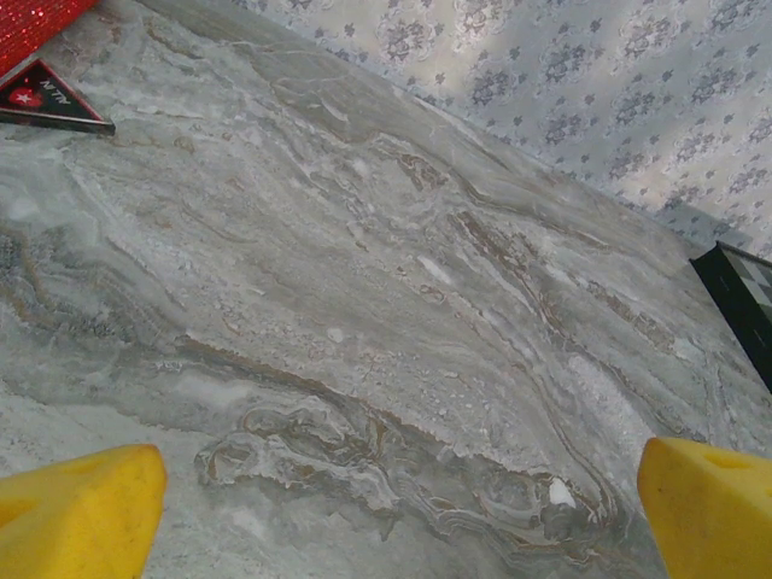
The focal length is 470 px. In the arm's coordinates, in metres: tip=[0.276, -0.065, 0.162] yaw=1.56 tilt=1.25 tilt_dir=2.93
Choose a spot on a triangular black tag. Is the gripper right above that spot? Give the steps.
Triangular black tag: at (36, 97)
Spot straight below the gripper: below the image
Gap right in the image ≈ -0.159 m
Gap up in the image ≈ 0.224 m
Image right, in the arm's axes = (cos(yaw), sin(yaw)) = (cos(1.56), sin(1.56)) = (0.011, 1.000)
Image up, in the arm's axes = (-sin(yaw), cos(yaw)) = (-1.000, 0.011)
Move = gap right * image right + gap up * image up = -0.159 * (0.011, 1.000) + 0.224 * (-1.000, 0.011) = (-0.226, -0.157) m
Goal = tip + move = (0.276, -0.065) + (-0.226, -0.157) = (0.050, -0.222) m
Length of the move = sqrt((-0.226)^2 + (-0.157)^2) = 0.275 m
Lined up (within 0.02 m)? 0.275 >= 0.02, so no
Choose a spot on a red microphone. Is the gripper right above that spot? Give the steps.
Red microphone: at (30, 23)
Spot straight below the gripper: below the image
Gap right in the image ≈ -0.179 m
Gap up in the image ≈ 0.259 m
Image right, in the arm's axes = (cos(yaw), sin(yaw)) = (cos(1.56), sin(1.56)) = (0.011, 1.000)
Image up, in the arm's axes = (-sin(yaw), cos(yaw)) = (-1.000, 0.011)
Move = gap right * image right + gap up * image up = -0.179 * (0.011, 1.000) + 0.259 * (-1.000, 0.011) = (-0.261, -0.176) m
Goal = tip + move = (0.276, -0.065) + (-0.261, -0.176) = (0.015, -0.241) m
Length of the move = sqrt((-0.261)^2 + (-0.176)^2) = 0.315 m
Lined up (within 0.02 m)? 0.315 >= 0.02, so no
